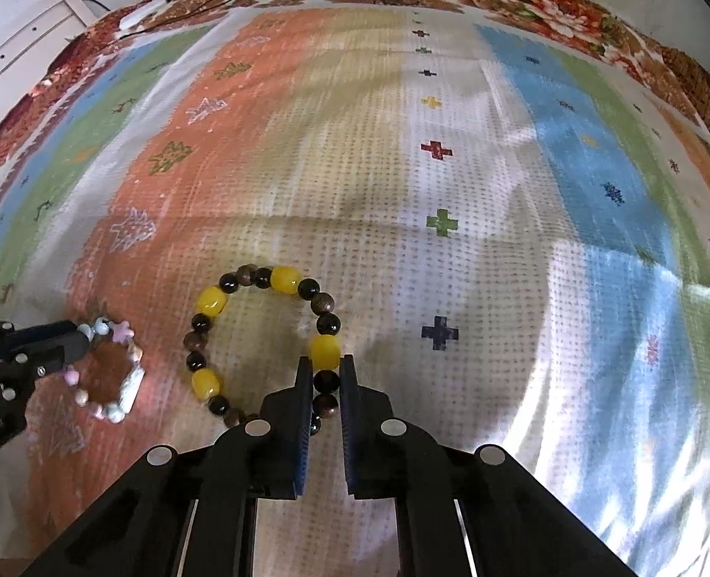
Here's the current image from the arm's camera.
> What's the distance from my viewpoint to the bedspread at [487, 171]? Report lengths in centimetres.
17.2cm.
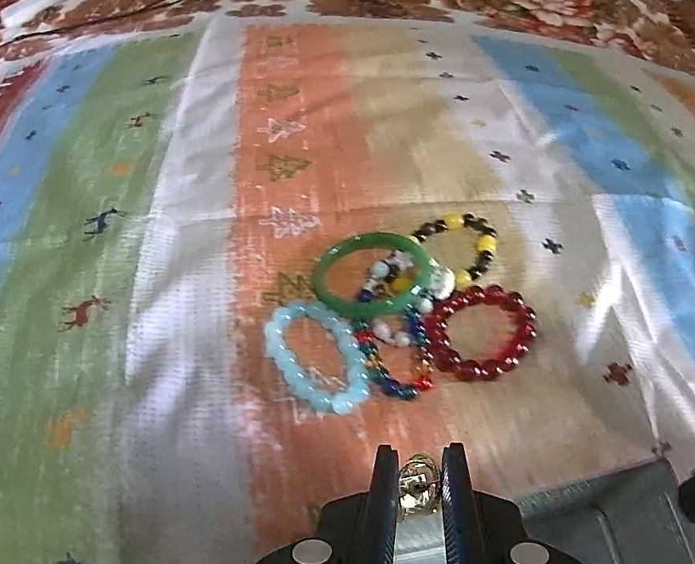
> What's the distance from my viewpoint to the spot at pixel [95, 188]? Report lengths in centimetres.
36.5cm.
